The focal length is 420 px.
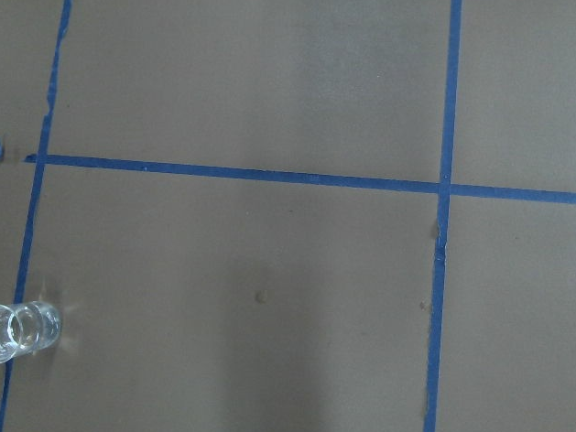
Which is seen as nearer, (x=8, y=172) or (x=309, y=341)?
(x=309, y=341)

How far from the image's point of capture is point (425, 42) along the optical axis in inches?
16.06

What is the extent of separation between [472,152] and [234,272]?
250 mm

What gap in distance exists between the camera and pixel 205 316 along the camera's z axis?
40.3cm

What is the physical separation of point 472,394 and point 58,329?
392 mm

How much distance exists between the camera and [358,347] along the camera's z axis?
38.6 cm

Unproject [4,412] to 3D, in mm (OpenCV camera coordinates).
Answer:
(-278, 192, 413)

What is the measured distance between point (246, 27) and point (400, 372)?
0.364 metres

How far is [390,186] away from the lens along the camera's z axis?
1.304 feet

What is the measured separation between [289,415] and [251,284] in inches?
4.86

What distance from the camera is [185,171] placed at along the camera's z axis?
419 millimetres

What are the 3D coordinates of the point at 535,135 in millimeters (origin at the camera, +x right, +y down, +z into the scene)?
(228, -75, 389)

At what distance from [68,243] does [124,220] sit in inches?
2.44

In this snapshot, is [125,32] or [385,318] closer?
[385,318]

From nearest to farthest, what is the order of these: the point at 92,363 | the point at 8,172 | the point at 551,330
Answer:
the point at 551,330
the point at 92,363
the point at 8,172

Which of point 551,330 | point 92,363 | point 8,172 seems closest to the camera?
point 551,330

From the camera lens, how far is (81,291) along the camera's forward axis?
41.8 centimetres

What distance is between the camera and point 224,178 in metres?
0.415

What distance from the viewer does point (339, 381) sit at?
15.14 inches

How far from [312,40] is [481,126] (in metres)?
0.182

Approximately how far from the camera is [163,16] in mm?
439

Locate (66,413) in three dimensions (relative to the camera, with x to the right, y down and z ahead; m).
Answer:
(-0.213, 0.190, 0.407)

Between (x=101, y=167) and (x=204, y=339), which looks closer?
(x=204, y=339)
